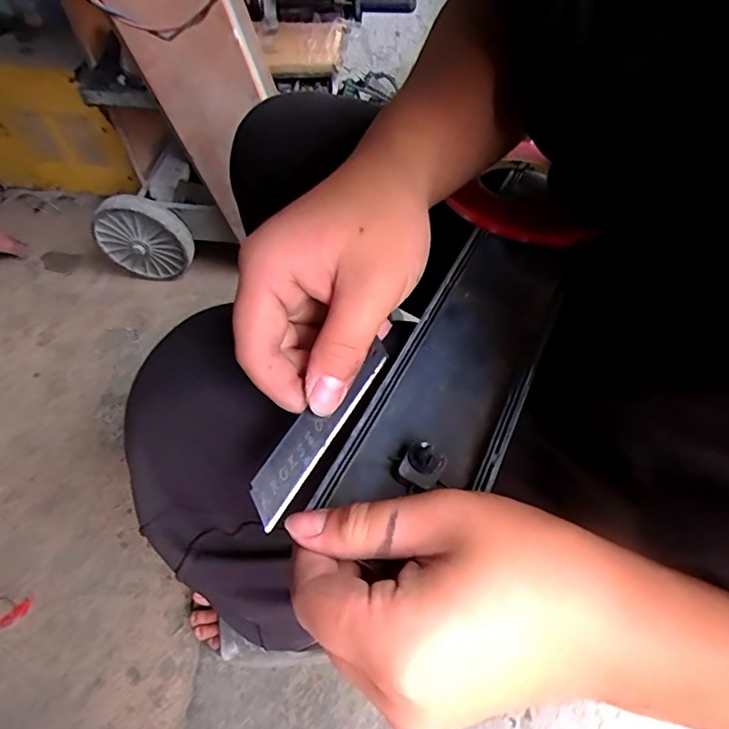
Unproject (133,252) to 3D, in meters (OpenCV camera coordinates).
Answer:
(-0.489, -0.237, 1.078)

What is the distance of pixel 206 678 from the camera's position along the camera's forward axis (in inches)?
26.92

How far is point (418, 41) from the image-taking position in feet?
4.00

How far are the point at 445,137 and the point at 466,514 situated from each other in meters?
0.20

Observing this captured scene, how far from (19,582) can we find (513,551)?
0.87m

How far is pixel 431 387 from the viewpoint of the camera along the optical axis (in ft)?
0.93

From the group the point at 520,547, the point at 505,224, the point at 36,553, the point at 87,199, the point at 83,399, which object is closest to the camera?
the point at 520,547

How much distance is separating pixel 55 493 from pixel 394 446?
0.83 meters

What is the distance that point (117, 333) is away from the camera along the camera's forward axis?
1.07 meters

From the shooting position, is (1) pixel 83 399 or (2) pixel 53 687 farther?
(1) pixel 83 399

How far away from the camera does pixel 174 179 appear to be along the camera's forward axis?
3.527 ft

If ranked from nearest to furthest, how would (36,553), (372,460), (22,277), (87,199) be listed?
1. (372,460)
2. (36,553)
3. (22,277)
4. (87,199)

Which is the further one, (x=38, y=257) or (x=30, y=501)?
(x=38, y=257)

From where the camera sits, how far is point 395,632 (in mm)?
158

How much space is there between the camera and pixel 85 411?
964 millimetres

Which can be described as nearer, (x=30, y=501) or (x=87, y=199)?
(x=30, y=501)

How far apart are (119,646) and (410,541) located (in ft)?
2.36

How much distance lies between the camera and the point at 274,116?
1.641ft

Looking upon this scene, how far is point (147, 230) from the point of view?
100.8 centimetres

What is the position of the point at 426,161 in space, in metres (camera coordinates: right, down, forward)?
(0.031, -0.103, 0.257)

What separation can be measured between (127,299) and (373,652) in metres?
1.11

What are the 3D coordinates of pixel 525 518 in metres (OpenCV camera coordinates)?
(0.059, 0.057, 0.188)

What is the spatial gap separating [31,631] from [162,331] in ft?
1.84
